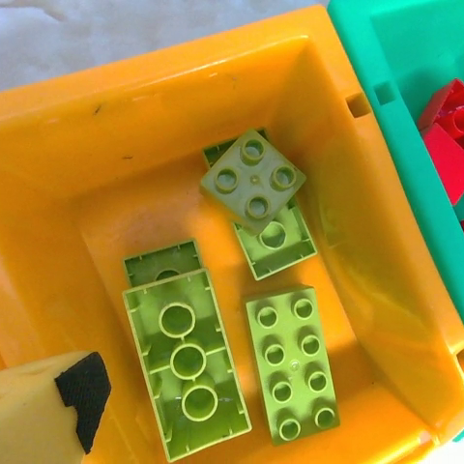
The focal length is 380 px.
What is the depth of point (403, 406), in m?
0.167
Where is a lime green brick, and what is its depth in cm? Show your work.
Pixel: (285, 321)
Opposite edges: (279, 294), (306, 435)
Size in the image = √((306 - 279)² + (435 - 294)²) = 144 px
Physical size ≈ 6.3 cm
Distance from the camera = focal length × physical size / size in the image = 380 × 6.3 / 144 = 16.6 cm
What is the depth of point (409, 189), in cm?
12.2
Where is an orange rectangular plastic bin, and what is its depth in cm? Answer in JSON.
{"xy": [96, 168], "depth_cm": 14.9}
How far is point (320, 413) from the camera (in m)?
0.167
